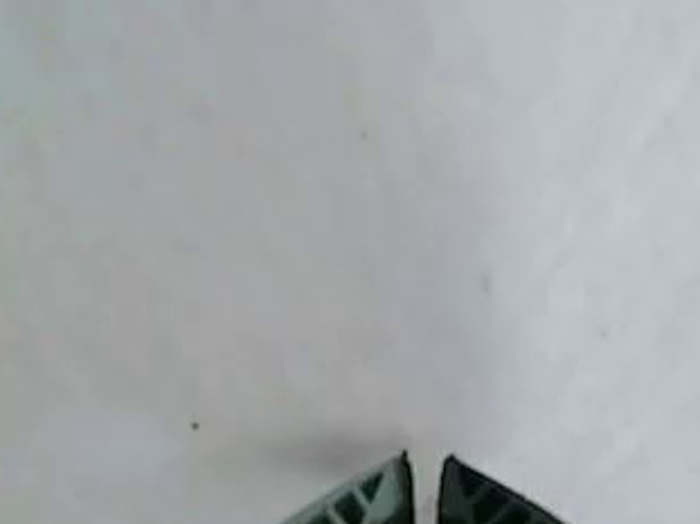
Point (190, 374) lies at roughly 12.9cm from the camera.
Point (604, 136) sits 12.3cm from the camera.
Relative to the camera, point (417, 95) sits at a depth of 12.4cm.
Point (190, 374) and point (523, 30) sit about 5.9cm from each other.
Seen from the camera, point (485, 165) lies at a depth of 12.4cm.
